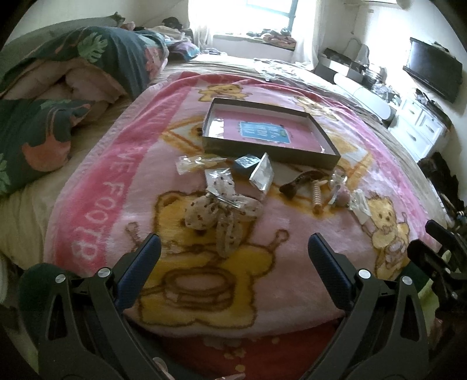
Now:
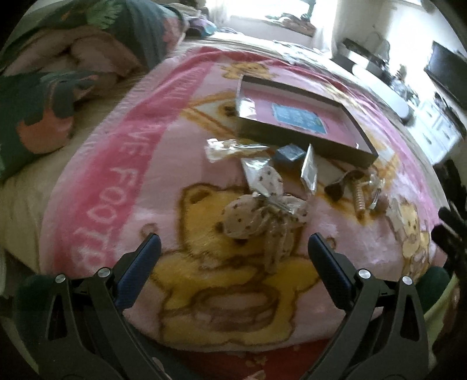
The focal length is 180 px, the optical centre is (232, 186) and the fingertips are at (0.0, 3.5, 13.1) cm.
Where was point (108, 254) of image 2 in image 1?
[100, 246]
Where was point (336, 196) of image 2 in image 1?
[290, 194]
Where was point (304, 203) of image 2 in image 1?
[253, 201]
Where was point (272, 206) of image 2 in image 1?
[220, 202]
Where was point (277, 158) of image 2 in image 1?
[234, 167]
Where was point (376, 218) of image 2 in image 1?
[337, 212]
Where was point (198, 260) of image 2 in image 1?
[166, 247]
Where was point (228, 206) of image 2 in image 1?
[188, 205]
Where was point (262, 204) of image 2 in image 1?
[212, 201]
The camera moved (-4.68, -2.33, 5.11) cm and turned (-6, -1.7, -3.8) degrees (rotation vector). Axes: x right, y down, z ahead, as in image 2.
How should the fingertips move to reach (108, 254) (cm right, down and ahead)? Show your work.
Match in image 1: (100, 246)
Lens distortion: significant, but it mostly cancels in the depth
With the camera's turn undone = (100, 246) rotated by (6, 1.7, 3.8) degrees = (108, 217)
Shift in y = 217 − 254 = -37 px
Pixels from centre = 217 − 186 = 31 px
Depth = (focal length × move down − pixels from centre × move ahead) ÷ shift = (180 × (-2.33) − 31 × 5.11) ÷ (-37) = (-419.4 − 158.41) ÷ (-37) = -577.81 ÷ (-37) = 15.6 cm
Right of the camera ≈ -14.0 cm
Down from the camera ≈ 7.6 cm
From the fingertips = (right, down, depth) − fingertips = (-14.0, 7.6, 15.6) − (0.0, 3.5, 13.1) = (-14.0, 4.1, 2.5) cm
Would the fingertips close on that exact spot? no
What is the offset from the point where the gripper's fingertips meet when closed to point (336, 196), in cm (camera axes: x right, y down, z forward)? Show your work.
Match in image 1: (290, 194)
Lens distortion: too large to triangulate
Depth by eye ≈ 22.9 cm
Right of the camera ≈ 15.0 cm
Down from the camera ≈ 1.5 cm
From the fingertips = (right, down, depth) − fingertips = (15.0, 1.5, 22.9) − (0.0, 3.5, 13.1) = (15.0, -2.0, 9.8) cm
Would the fingertips close on that exact spot? no
